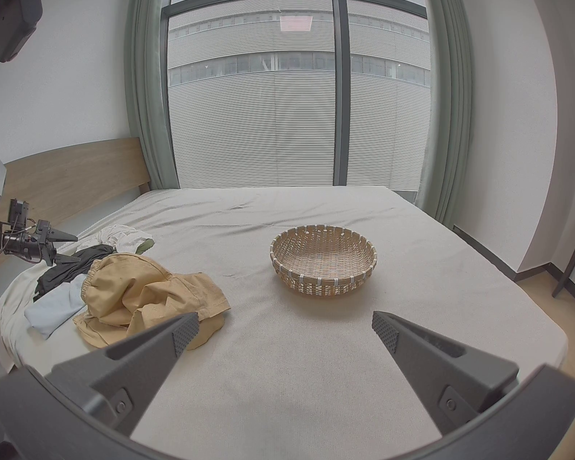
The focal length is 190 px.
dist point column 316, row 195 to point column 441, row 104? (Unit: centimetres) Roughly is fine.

121 centimetres

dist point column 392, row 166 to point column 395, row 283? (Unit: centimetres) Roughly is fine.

122 centimetres

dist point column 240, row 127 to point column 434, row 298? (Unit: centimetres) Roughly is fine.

153 centimetres

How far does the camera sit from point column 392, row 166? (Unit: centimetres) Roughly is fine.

133 centimetres

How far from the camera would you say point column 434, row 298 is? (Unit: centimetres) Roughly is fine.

38 centimetres

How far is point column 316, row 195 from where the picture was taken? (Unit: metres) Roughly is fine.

1.17 metres

